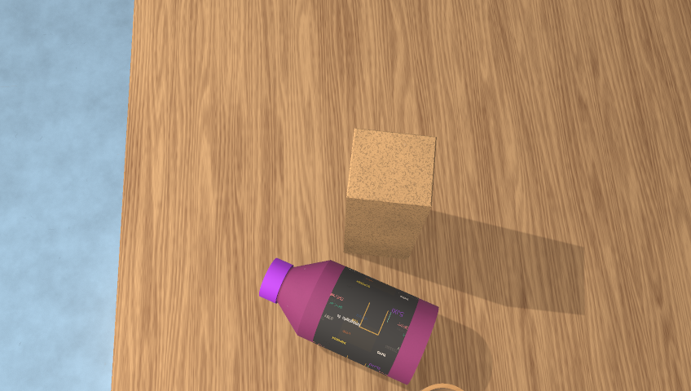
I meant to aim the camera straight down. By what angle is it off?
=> 19 deg
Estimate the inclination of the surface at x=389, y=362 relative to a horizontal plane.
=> 50 deg
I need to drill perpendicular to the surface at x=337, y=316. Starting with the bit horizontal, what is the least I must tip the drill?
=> 71 deg
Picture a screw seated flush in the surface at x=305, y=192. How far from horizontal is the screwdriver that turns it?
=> 90 deg
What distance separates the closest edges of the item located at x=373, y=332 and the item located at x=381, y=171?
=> 0.016 meters
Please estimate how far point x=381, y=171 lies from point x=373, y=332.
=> 0.115 meters
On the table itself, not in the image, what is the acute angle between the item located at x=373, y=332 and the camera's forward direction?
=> 69 deg
